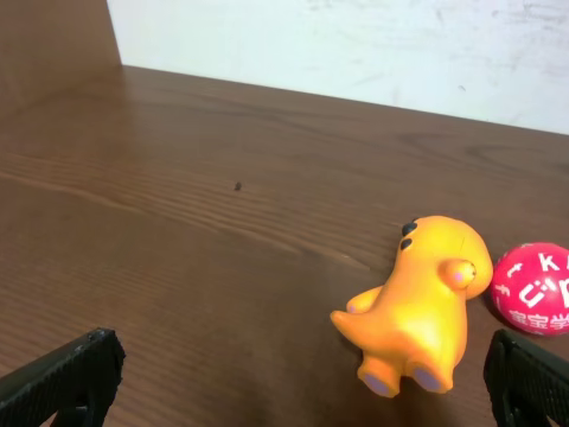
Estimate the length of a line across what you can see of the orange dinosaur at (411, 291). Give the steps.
Actual size ≈ 13.0 cm
Endpoints: (377, 393), (438, 216)
Size in pixels = √((438 − 377)² + (393 − 216)²) = 187 px
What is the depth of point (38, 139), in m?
0.476
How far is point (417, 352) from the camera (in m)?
0.204
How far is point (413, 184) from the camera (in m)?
0.425
